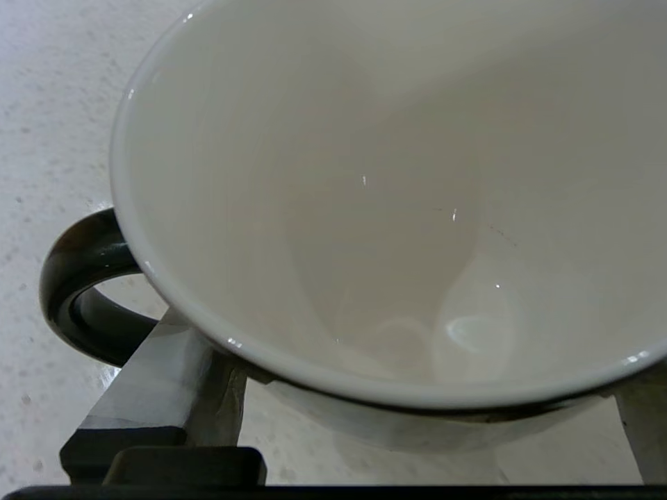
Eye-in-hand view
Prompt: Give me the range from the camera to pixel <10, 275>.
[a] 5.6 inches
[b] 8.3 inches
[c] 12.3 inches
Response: b

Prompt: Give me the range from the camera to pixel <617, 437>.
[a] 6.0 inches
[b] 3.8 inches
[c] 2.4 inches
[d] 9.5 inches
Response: a

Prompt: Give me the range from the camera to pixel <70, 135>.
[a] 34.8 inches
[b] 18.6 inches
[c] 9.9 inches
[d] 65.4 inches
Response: c

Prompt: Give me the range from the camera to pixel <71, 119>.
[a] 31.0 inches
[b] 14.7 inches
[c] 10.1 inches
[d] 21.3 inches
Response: c

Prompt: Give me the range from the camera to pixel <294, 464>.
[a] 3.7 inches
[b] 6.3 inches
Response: b

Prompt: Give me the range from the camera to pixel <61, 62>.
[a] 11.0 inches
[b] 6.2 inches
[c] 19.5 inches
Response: a

